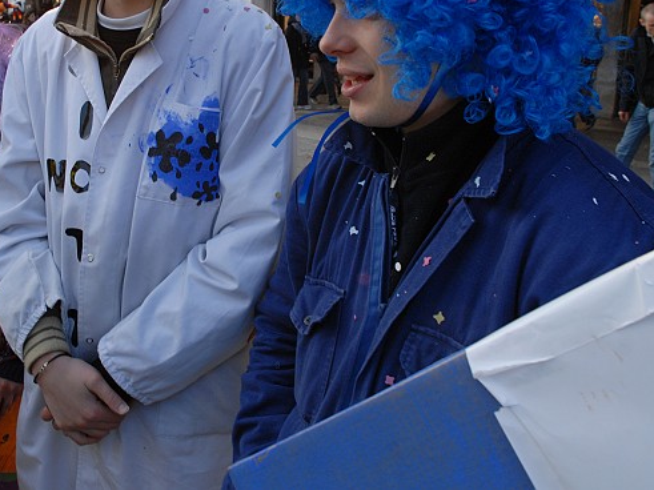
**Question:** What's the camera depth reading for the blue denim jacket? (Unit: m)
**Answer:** 1.26m.

